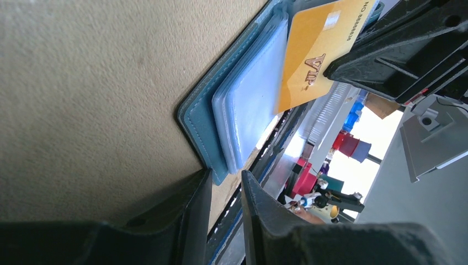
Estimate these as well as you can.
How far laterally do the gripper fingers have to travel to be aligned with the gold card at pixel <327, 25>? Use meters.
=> right 0.059 m
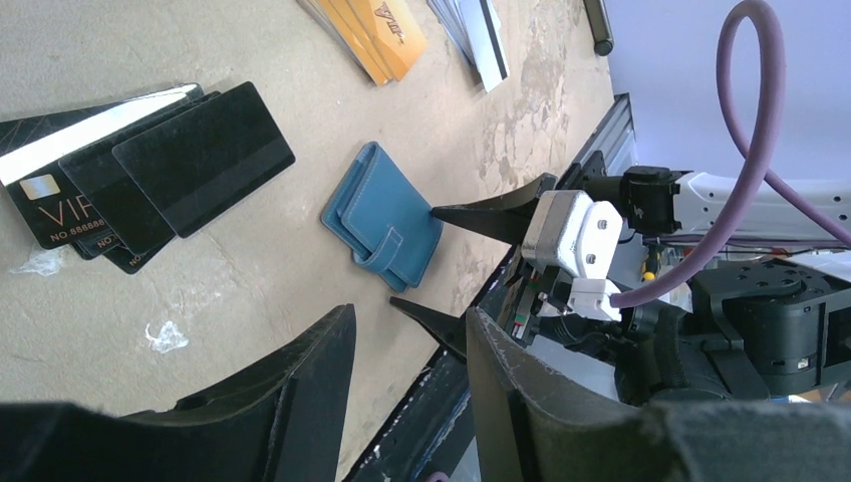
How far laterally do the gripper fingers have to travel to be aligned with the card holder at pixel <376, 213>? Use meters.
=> left 0.034 m
